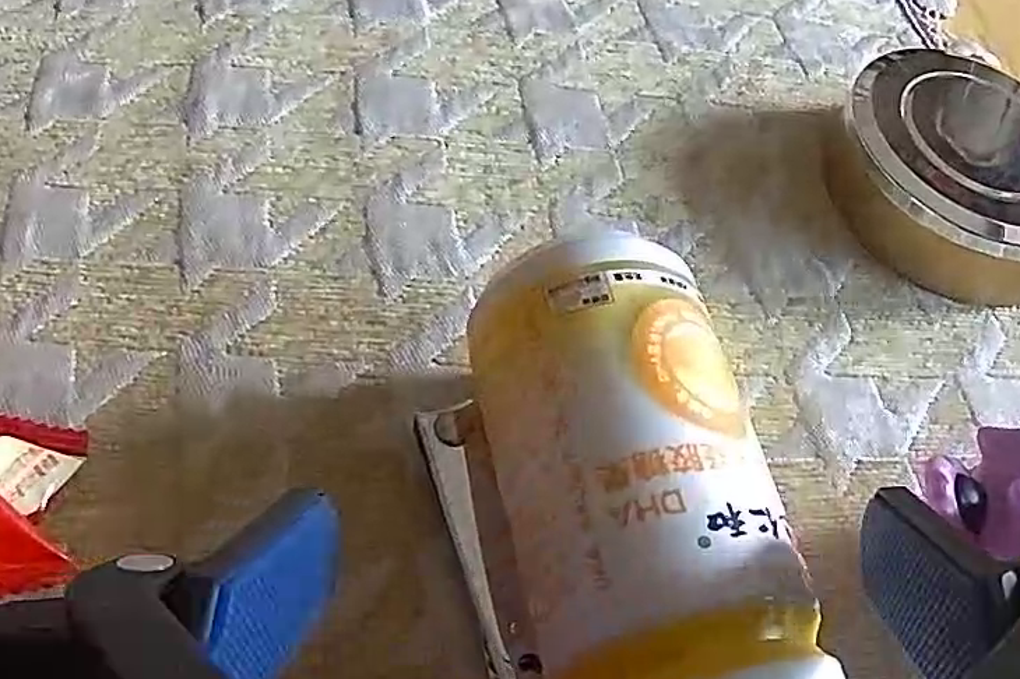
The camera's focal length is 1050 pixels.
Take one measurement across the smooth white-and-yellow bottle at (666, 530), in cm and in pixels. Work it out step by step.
Actual size ≈ 4.6 cm
Edge pixels: (516, 591), (775, 487)
Size in pixels = √((775 − 516)² + (591 − 487)²) = 279 px
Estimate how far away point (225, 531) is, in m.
0.180
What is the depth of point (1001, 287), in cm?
25.2
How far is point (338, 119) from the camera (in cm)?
25.6
